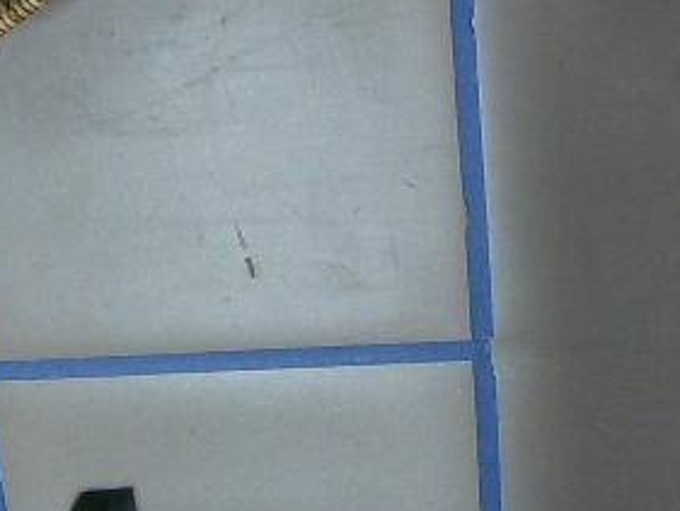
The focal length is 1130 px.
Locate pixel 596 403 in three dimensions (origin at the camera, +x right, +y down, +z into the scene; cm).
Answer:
(11.5, 6.6, 51.0)

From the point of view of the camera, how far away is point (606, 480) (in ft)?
1.714

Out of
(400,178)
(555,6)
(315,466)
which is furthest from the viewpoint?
(315,466)

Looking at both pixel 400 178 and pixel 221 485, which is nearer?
pixel 400 178

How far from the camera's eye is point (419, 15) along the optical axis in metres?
0.461

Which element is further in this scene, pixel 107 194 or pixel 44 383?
pixel 44 383

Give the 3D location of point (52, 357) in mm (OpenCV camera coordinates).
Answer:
(-133, 46, 535)

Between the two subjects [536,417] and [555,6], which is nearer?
[555,6]

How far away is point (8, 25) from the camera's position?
0.444 metres

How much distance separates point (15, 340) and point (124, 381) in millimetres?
54

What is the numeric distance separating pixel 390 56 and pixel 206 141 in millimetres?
89

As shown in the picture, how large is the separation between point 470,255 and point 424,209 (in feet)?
0.095

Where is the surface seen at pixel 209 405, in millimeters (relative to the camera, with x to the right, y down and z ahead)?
(-60, 69, 534)

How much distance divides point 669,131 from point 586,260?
2.59 inches

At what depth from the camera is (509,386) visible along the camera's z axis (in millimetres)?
512

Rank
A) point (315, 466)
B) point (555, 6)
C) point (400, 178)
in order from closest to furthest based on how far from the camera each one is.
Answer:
1. point (555, 6)
2. point (400, 178)
3. point (315, 466)

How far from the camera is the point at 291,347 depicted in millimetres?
519

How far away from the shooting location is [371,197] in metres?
0.490

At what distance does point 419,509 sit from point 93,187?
0.694ft

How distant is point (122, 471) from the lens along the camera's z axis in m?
0.551

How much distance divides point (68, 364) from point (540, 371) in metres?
0.217

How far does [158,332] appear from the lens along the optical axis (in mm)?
524

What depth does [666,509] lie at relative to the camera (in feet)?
1.720
